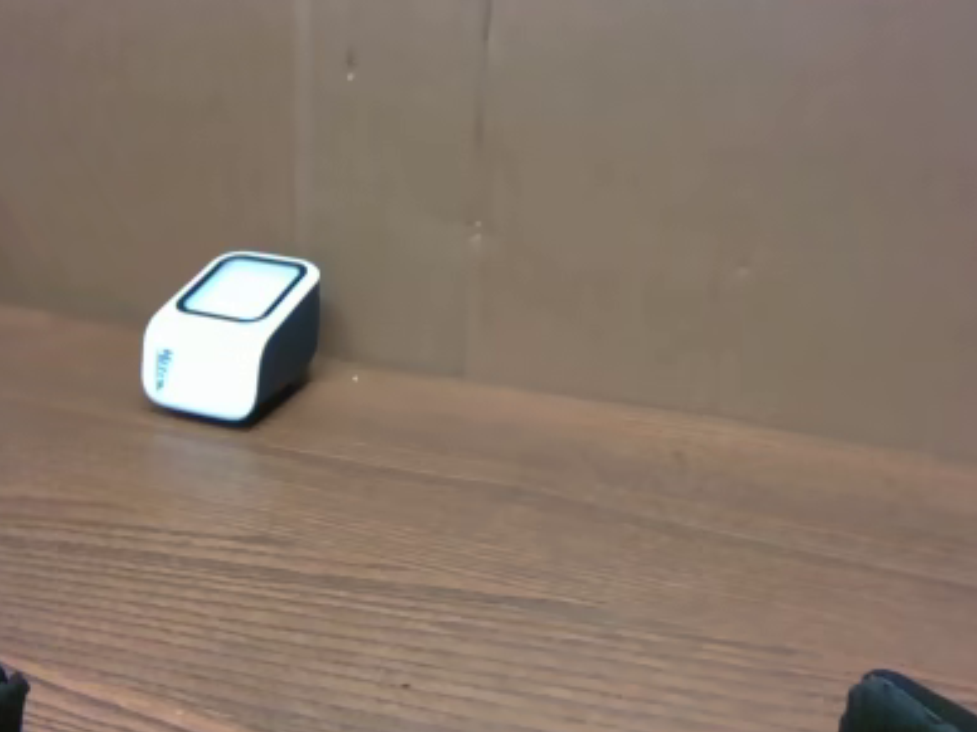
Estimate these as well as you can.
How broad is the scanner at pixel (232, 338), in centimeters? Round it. roughly 12 cm
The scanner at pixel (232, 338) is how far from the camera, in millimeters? roughly 540 mm
